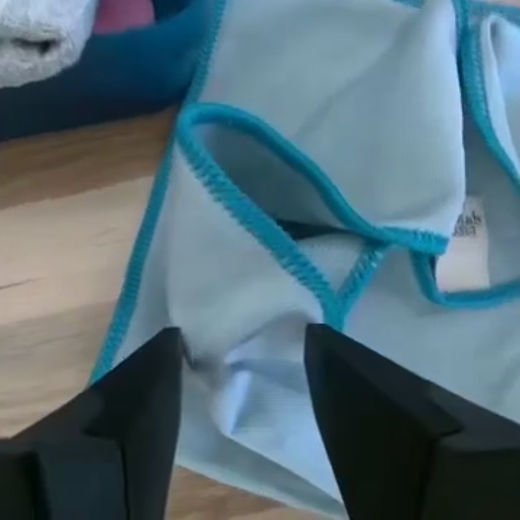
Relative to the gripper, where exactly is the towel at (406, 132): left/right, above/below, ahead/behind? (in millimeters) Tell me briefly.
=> Go 59mm right, 44mm up and 63mm forward.
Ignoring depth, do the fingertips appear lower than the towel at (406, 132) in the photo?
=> Yes.
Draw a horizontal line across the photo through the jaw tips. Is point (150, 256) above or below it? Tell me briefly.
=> In the photo, point (150, 256) is above the jaw tips.
